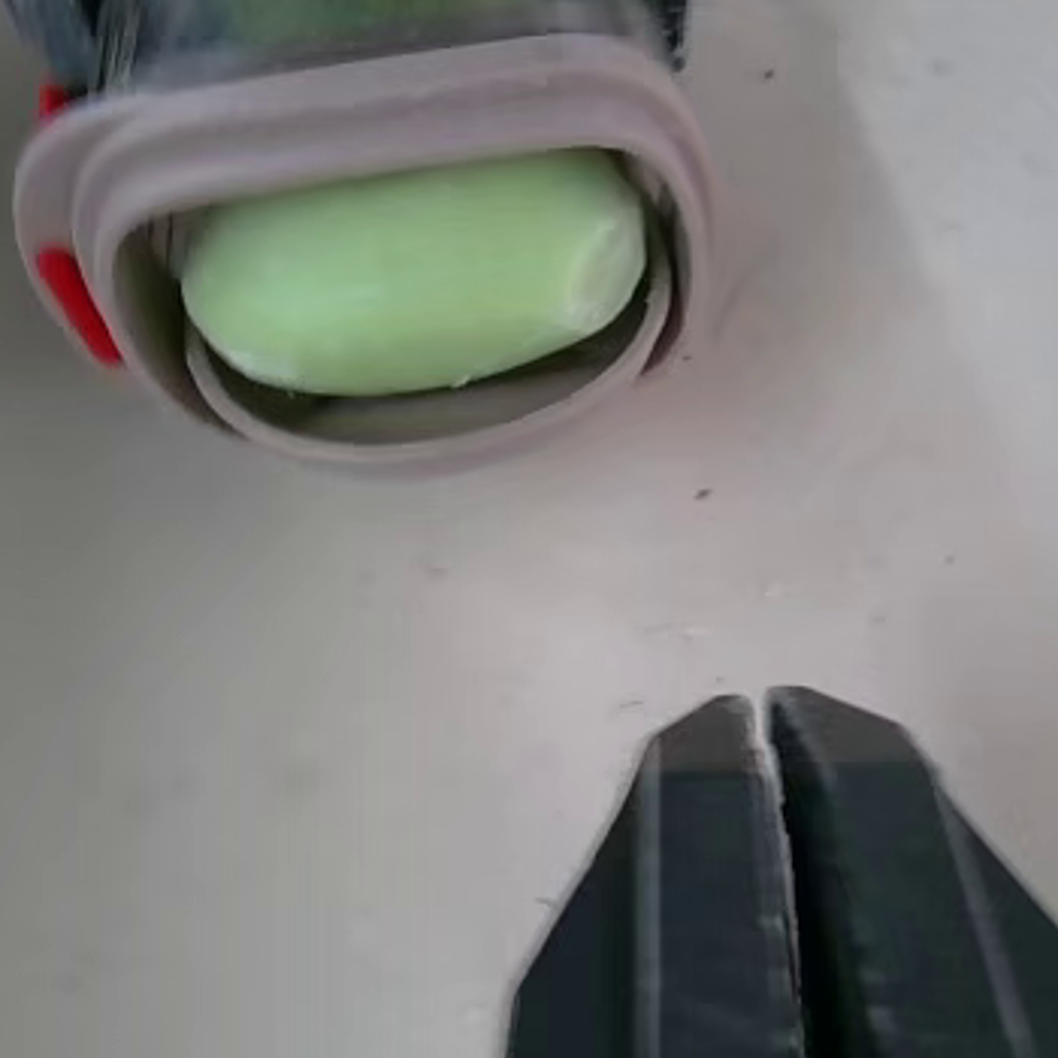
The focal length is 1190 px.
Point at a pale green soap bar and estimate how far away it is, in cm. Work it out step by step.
Position in the image: (451, 273)
Opposite edges: (189, 313), (644, 249)
Size in pixels = √((644 - 189)² + (313 - 249)²) = 459 px
Real size ≈ 4.4 cm
Distance = focal length × real size / size in pixels = 1190 × 4.4 / 459 = 11.4 cm
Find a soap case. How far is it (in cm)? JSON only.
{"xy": [116, 173], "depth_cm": 10.8}
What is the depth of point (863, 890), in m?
0.067
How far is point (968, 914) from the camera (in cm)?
6.6
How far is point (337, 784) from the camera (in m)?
0.144
